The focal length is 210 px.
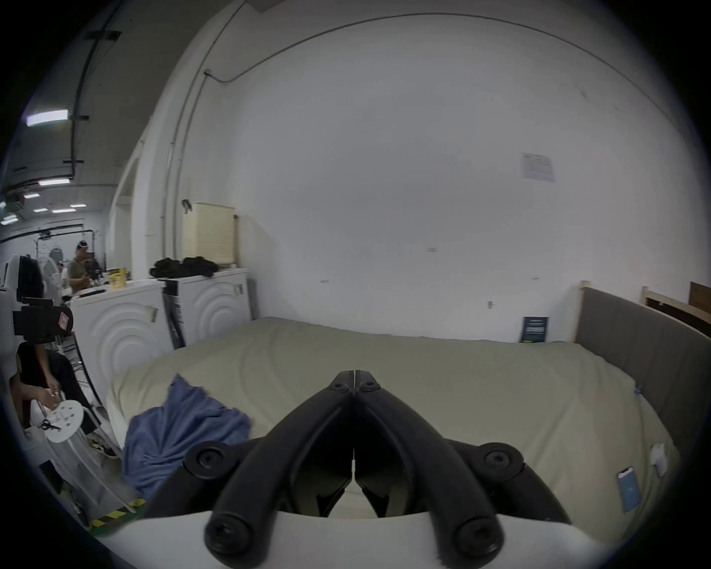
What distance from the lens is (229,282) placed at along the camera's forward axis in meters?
1.164

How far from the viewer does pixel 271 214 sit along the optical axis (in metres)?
1.339

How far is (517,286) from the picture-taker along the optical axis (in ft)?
3.036

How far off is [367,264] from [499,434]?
1005mm

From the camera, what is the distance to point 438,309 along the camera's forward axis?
3.584ft

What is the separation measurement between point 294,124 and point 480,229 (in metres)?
1.399

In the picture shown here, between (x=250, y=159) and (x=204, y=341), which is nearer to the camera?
(x=204, y=341)

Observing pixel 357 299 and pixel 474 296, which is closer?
pixel 474 296

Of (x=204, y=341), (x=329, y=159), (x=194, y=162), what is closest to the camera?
(x=204, y=341)

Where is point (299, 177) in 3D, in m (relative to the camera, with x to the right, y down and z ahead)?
(-0.369, -0.697, 1.231)

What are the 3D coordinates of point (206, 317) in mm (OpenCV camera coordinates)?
(-863, 188, 1010)

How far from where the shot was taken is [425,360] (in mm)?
818

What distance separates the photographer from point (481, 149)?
854mm

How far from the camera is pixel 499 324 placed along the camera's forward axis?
986 millimetres

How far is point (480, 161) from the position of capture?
872 mm

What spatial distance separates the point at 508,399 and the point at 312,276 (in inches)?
46.82

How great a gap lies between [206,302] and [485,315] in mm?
1571

